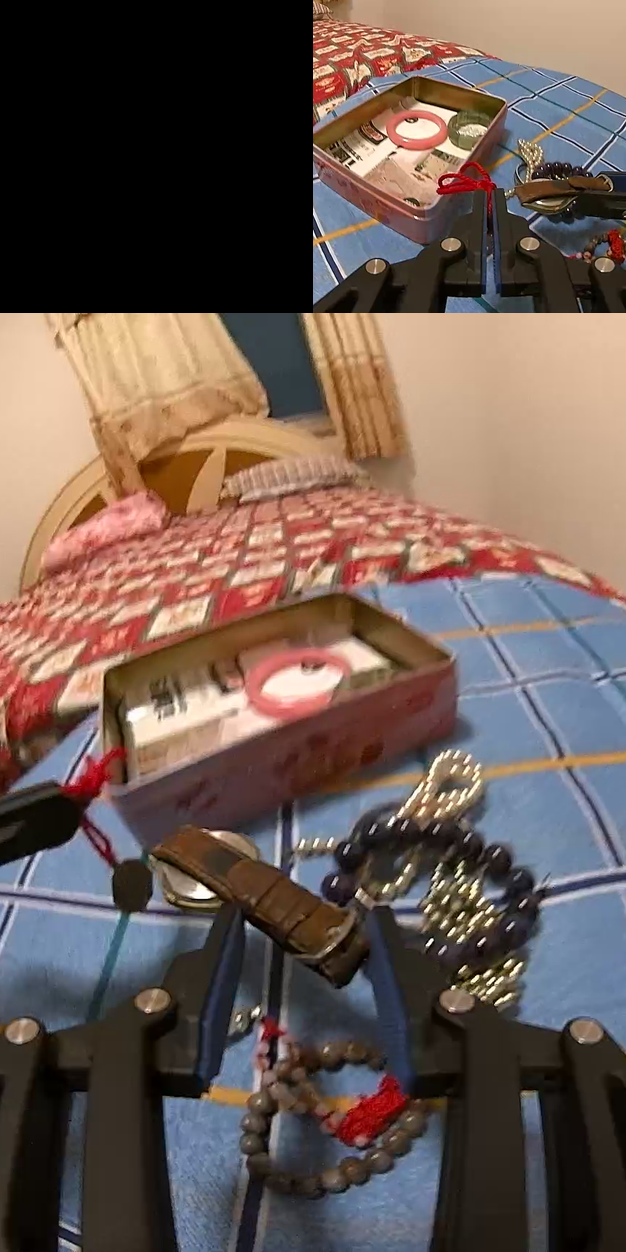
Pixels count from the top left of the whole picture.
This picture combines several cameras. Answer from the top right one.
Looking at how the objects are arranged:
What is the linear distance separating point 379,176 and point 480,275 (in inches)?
7.50

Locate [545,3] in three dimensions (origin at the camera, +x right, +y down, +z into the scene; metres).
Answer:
(0.427, -0.866, 1.135)

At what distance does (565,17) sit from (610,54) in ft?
1.08

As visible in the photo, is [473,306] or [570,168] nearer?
[473,306]

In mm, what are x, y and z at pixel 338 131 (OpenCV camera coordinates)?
(-146, -24, 239)

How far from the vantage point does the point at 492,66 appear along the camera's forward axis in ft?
1.57

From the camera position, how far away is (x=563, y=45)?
120.4 centimetres

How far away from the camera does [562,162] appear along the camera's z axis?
0.915 ft

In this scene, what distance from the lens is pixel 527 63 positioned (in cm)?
141.4

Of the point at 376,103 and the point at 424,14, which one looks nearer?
the point at 376,103

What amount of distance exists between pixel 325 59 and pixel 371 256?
1.994ft

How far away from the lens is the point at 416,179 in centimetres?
24.2

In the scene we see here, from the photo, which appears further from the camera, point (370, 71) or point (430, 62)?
point (430, 62)

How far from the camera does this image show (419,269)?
0.07 metres

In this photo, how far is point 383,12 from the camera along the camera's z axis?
2.07 m

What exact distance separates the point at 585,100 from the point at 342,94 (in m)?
0.45

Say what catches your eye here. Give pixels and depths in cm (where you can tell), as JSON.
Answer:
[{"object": "red cord", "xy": [469, 179]}, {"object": "pink bangle", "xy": [416, 130]}, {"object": "pink tin", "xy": [421, 217], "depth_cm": 16.6}]

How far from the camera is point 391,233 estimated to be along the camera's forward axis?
0.19 m
